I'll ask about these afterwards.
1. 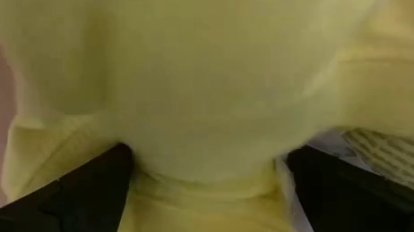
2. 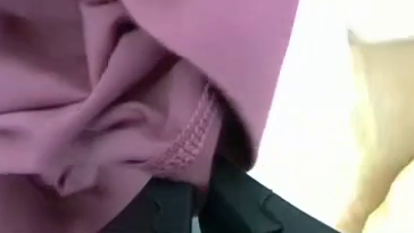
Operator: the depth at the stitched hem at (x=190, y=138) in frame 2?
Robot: 8.9 centimetres
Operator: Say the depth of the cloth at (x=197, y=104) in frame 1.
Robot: 9.6 centimetres
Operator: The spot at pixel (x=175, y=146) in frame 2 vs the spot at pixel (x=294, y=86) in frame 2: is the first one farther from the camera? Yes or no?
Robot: no
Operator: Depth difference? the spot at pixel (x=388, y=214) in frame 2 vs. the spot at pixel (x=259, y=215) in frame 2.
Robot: 14.1 centimetres
